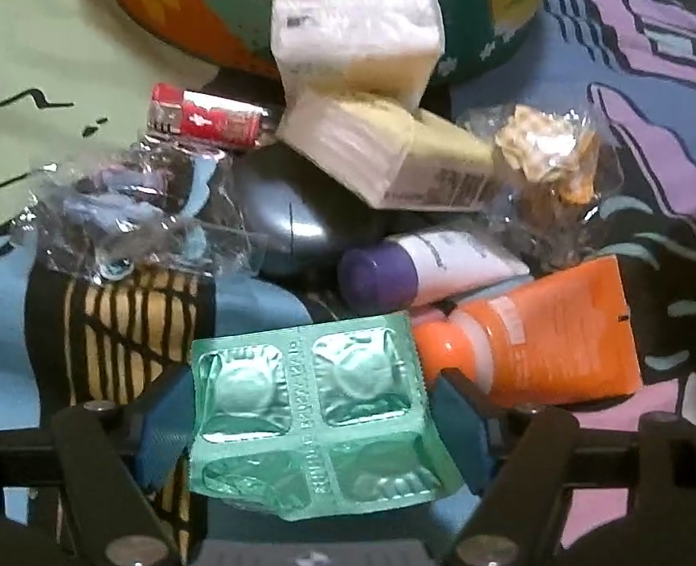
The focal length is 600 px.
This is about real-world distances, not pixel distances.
Input: From point [682, 350], how far is point [583, 195]?
Output: 8.1 centimeters.
Input: From point [620, 149], how far is point [570, 214]?
Output: 8.7 centimeters.
Input: From point [314, 495], how far is point [638, 379]?
Output: 14.3 centimeters.
